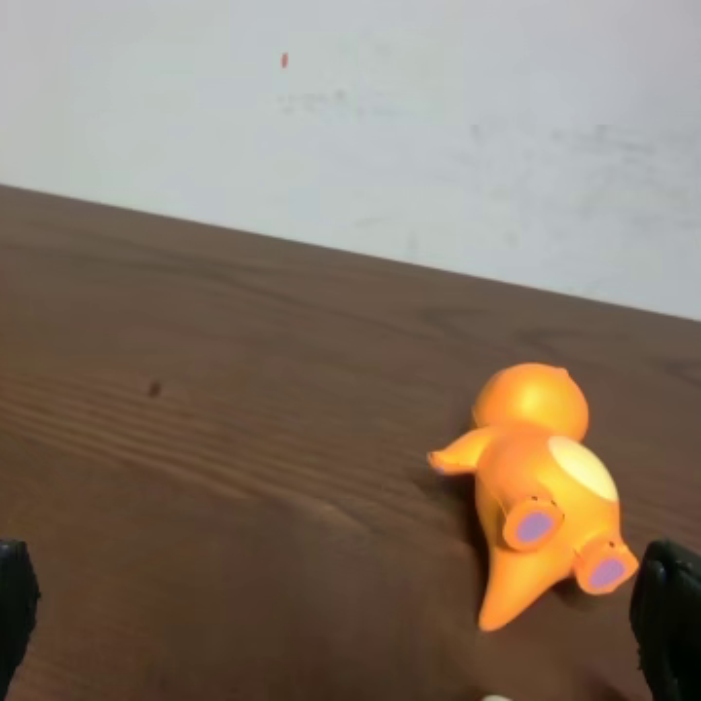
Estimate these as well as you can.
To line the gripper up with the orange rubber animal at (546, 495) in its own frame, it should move 95 millimeters to the right and 101 millimeters down.
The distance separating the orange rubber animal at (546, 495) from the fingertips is 200 millimeters.
